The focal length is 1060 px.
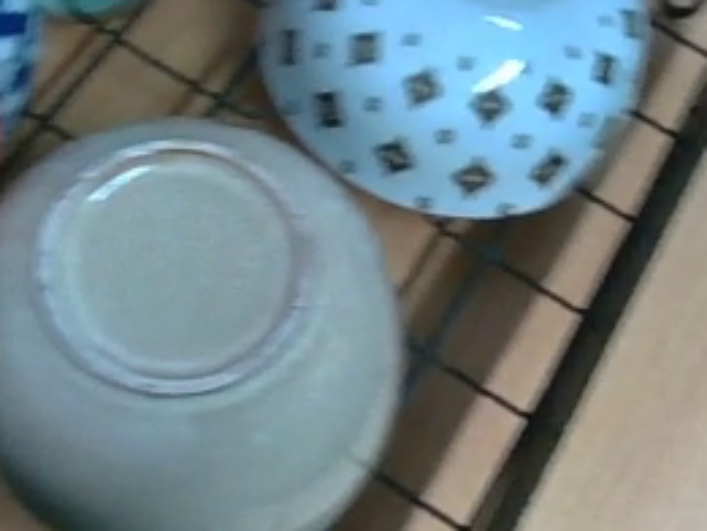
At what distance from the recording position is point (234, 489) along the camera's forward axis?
226 millimetres

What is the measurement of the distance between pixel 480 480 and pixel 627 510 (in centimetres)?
4.3

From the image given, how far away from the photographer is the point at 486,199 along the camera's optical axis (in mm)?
295

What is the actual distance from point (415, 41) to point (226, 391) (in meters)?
0.108

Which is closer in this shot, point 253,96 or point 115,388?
point 115,388

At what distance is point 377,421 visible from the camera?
243 mm

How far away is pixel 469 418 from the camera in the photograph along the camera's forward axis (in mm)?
307

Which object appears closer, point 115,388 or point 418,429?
point 115,388

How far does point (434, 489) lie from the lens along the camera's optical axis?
11.71 inches

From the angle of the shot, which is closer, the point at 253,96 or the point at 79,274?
the point at 79,274

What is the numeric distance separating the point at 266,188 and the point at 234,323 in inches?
1.25

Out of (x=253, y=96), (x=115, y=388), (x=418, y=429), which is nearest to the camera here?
(x=115, y=388)

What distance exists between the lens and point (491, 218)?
1.085ft

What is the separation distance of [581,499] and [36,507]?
151 millimetres

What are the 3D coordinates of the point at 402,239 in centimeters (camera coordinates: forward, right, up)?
(32.3, 1.5, 0.8)

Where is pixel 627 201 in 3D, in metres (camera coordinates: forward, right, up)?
(0.343, 0.088, 0.020)

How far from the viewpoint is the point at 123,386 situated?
0.703 ft

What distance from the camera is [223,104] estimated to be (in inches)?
12.87

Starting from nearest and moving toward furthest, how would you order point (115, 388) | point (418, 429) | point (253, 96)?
point (115, 388), point (418, 429), point (253, 96)

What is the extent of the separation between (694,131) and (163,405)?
183 mm

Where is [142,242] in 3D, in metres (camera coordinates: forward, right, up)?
(0.222, -0.044, 0.005)

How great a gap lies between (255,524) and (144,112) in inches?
5.62

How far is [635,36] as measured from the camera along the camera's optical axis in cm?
29.4
